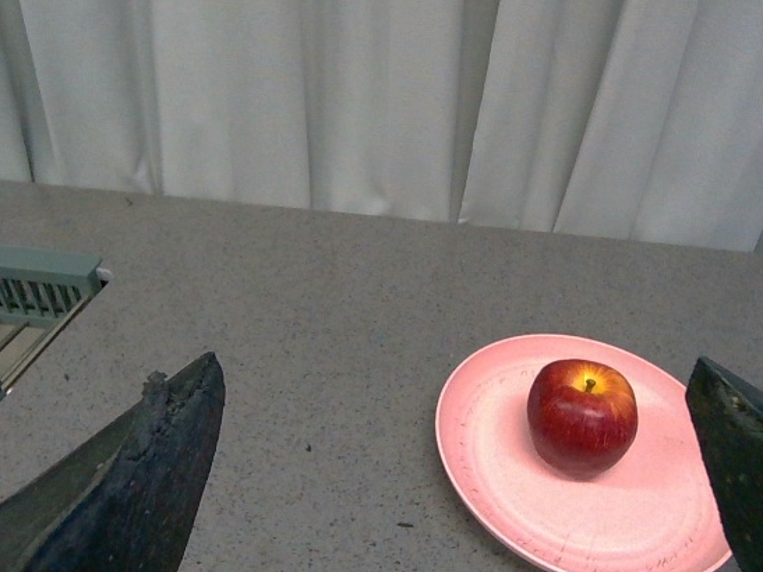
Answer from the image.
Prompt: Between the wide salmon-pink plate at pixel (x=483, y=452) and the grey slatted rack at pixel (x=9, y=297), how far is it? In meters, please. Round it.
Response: The distance of the grey slatted rack at pixel (x=9, y=297) from the wide salmon-pink plate at pixel (x=483, y=452) is about 0.55 meters.

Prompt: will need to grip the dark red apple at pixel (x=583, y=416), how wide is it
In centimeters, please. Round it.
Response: The width of the dark red apple at pixel (x=583, y=416) is 7 centimeters.

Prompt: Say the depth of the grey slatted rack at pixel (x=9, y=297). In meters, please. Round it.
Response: Along the camera's viewing axis, the grey slatted rack at pixel (x=9, y=297) is 0.62 meters out.

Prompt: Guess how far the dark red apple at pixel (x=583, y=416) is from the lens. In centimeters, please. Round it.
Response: Measured from the camera, the dark red apple at pixel (x=583, y=416) is 38 centimeters away.

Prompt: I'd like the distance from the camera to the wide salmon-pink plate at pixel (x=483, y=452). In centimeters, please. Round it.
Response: In camera coordinates, the wide salmon-pink plate at pixel (x=483, y=452) has a depth of 42 centimeters.

